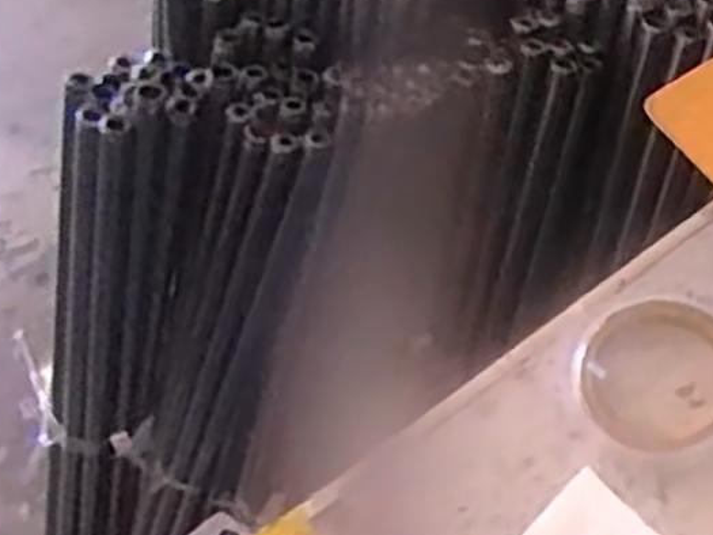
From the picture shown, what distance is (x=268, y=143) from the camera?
2.619ft

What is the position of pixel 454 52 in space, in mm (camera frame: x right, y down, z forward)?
(80, -172, 812)

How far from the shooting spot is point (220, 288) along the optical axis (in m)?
0.966

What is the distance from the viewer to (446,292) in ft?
3.189

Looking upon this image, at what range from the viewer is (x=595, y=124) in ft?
2.837

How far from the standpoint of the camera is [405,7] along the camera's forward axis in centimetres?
82.2

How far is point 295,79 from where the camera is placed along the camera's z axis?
81.7 centimetres

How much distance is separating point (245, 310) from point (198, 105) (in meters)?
0.240

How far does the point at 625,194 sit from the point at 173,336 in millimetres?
440

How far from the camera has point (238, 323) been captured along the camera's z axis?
999 mm

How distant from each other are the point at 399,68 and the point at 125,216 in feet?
0.862

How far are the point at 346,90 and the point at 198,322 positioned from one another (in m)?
0.305

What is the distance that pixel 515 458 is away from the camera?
1.793 ft

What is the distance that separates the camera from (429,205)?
0.892 metres

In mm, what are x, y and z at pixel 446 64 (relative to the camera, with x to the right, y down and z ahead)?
(71, -158, 793)

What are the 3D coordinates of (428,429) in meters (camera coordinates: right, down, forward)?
(0.042, 0.090, 0.573)
